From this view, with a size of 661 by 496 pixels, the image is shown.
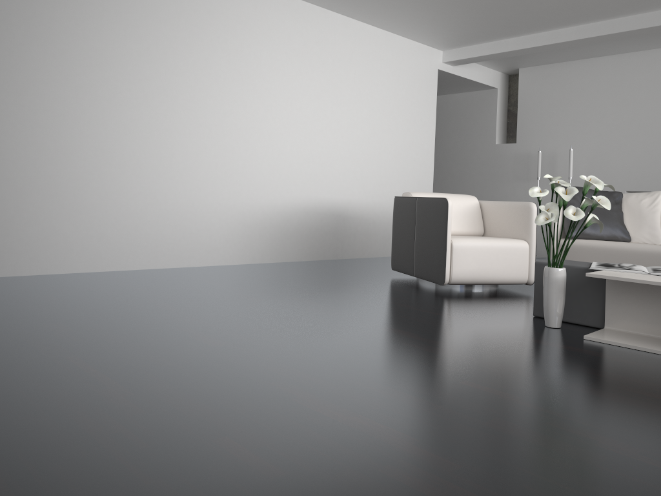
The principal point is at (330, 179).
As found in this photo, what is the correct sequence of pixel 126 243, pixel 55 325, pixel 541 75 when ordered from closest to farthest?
pixel 55 325 → pixel 126 243 → pixel 541 75

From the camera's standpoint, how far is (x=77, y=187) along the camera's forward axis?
4.03 m

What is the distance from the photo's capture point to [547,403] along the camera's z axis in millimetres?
1789

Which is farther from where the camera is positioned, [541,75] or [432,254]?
[541,75]

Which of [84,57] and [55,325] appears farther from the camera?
[84,57]

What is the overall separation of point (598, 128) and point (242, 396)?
6.38 metres

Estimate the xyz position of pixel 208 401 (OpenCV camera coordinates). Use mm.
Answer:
(-358, 651, 1670)

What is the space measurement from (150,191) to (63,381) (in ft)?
8.99

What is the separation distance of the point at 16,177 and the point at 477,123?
6.09 metres

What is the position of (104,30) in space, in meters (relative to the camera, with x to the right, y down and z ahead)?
(-1.65, -1.09, 4.15)

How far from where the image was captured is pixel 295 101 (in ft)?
17.7

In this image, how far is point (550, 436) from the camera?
1531 millimetres

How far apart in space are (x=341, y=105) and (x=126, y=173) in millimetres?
2363

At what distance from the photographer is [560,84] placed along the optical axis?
7271 millimetres

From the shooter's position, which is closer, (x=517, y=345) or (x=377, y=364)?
(x=377, y=364)

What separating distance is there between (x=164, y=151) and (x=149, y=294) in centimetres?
149

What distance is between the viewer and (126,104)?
427 cm

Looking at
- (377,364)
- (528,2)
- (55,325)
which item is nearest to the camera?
(377,364)

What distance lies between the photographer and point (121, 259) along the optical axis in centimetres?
426

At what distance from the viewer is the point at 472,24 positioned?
592cm

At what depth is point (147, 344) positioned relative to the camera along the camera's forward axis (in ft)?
7.40

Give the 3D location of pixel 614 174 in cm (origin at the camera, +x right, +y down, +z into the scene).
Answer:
(336, -7, 673)

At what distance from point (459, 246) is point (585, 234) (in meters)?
1.36
